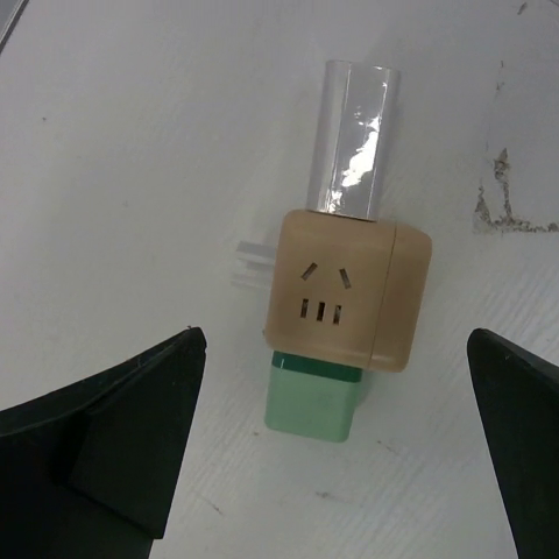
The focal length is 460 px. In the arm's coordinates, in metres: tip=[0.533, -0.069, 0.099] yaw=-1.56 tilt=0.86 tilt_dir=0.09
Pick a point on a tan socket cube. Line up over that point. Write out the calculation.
Tan socket cube: pixel (349, 276)
Going straight down, the gripper lands at: (343, 332)
Offset right in the picture: about 0.003 m
Offset up in the picture: about 0.021 m
Picture right, in the arm's axes = (cos(yaw), sin(yaw)) = (cos(-1.56), sin(-1.56)) = (0.011, -1.000)
Picture up, in the arm's axes = (-sin(yaw), cos(yaw)) = (1.000, 0.011)
Move = offset right * picture right + offset up * picture up = 0.003 * (0.011, -1.000) + 0.021 * (1.000, 0.011) = (0.021, -0.003) m
New position = tip + move = (0.533, -0.069) + (0.021, -0.003) = (0.554, -0.072) m
Length of the move = sqrt(0.021^2 + (-0.003)^2) = 0.021 m
Already lined up (within 0.02 m)? 0.021 >= 0.02, so no
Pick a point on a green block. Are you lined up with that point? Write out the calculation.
Green block: pixel (313, 395)
Going straight down, the gripper lands at: (343, 332)
Offset right in the picture: about -0.016 m
Offset up in the picture: about -0.032 m
Picture right, in the arm's axes = (cos(yaw), sin(yaw)) = (cos(-1.56), sin(-1.56)) = (0.011, -1.000)
Picture up, in the arm's axes = (-sin(yaw), cos(yaw)) = (1.000, 0.011)
Move = offset right * picture right + offset up * picture up = -0.016 * (0.011, -1.000) + (-0.032) * (1.000, 0.011) = (-0.032, 0.016) m
New position = tip + move = (0.533, -0.069) + (-0.032, 0.016) = (0.501, -0.053) m
Length of the move = sqrt((-0.032)^2 + 0.016^2) = 0.036 m
Lined up (within 0.02 m)? 0.036 >= 0.02, so no
